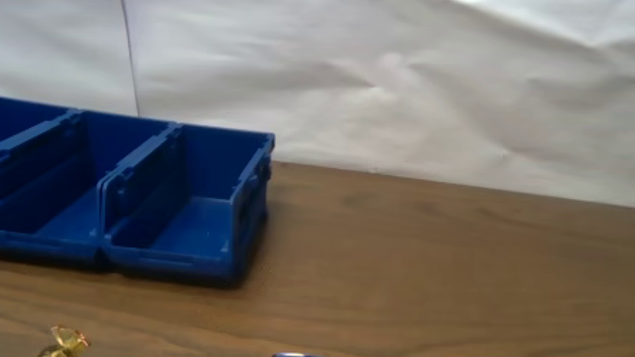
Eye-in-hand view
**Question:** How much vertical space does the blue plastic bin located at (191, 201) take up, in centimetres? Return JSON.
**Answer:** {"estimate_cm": 8}

